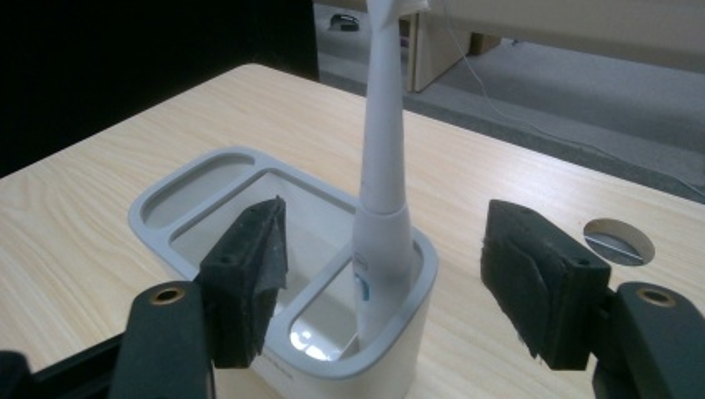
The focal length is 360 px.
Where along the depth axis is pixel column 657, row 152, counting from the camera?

1.269 m

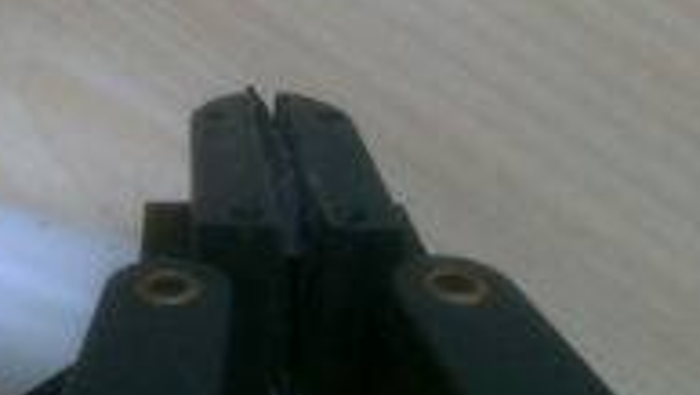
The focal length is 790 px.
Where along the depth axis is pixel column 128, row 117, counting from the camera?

0.135 m

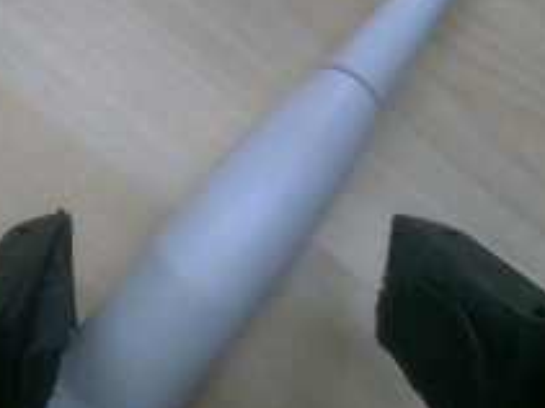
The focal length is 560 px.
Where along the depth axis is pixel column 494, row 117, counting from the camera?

0.144 m

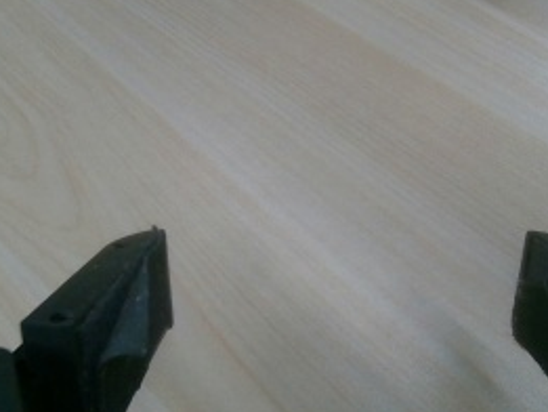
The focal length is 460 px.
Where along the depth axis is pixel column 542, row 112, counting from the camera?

0.155 m

